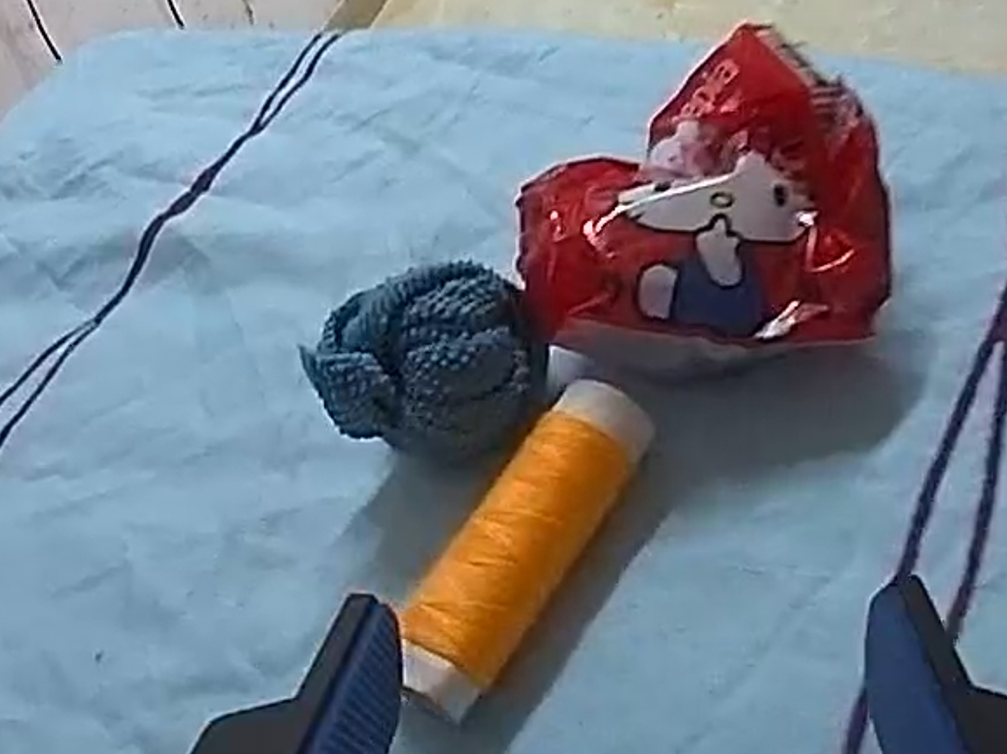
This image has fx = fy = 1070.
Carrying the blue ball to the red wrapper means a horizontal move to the right in the frame.
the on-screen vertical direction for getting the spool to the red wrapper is up
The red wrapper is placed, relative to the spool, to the right in this shot.
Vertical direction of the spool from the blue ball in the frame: down
